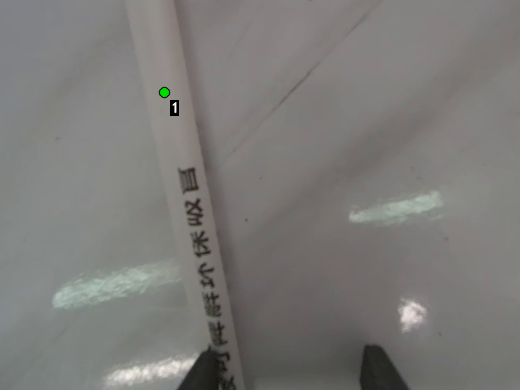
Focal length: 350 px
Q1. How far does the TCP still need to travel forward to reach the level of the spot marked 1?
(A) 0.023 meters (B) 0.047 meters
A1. (A) 0.023 meters

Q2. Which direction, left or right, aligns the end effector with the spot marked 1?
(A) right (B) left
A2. (B) left

